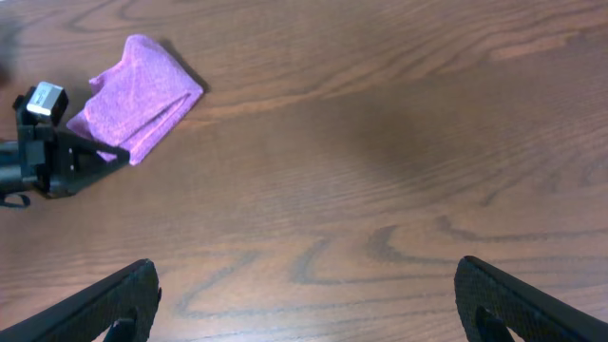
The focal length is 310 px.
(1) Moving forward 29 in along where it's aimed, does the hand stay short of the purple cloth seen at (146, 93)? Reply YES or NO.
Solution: NO
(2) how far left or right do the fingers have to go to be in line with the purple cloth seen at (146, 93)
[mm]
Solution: left by 204 mm
